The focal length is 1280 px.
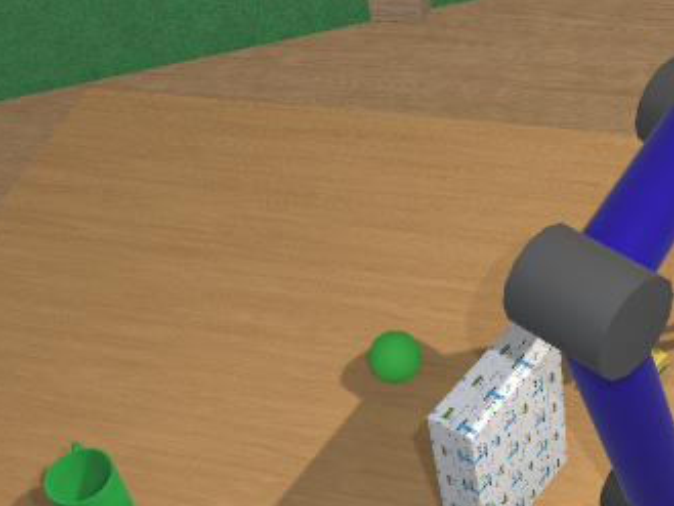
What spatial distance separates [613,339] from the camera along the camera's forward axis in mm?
936

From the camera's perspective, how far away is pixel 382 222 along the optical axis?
1.85 metres

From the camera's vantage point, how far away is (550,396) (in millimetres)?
1380

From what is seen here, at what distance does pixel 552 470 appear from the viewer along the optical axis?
4.796ft

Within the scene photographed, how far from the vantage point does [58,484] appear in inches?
59.93

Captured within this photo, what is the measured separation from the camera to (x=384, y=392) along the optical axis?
63.54 inches

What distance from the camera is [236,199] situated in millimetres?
1944

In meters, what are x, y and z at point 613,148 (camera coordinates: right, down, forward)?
(0.408, -0.153, 1.885)

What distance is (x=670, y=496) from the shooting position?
120.0cm
